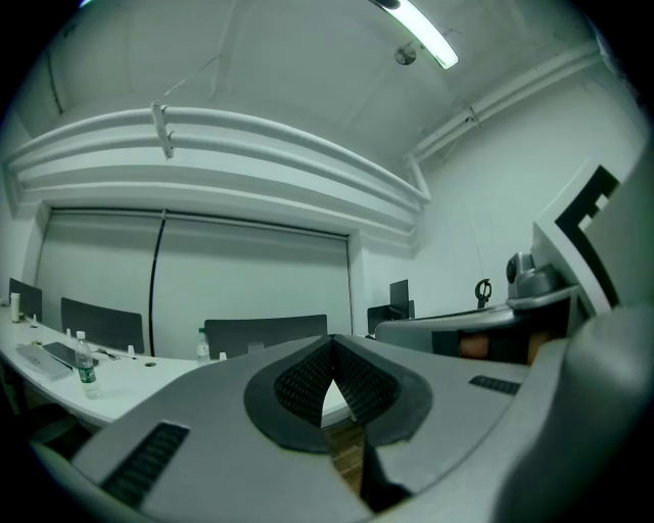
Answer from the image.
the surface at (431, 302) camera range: 1.7 m
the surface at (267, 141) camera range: 1.2 m
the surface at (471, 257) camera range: 1.4 m
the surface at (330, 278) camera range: 1.5 m
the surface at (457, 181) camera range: 1.6 m
